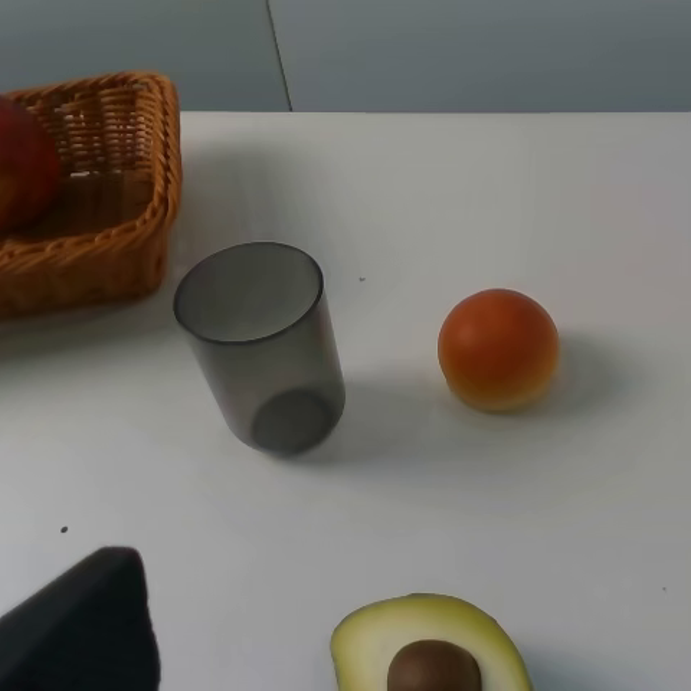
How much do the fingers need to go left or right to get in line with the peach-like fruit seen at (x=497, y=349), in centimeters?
Right 2.5 centimeters.
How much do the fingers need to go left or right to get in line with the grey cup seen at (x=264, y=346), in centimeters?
Left 8.1 centimeters.
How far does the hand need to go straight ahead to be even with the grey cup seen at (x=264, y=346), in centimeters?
25.6 centimeters.
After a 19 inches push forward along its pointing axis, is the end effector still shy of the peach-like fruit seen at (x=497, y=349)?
No.
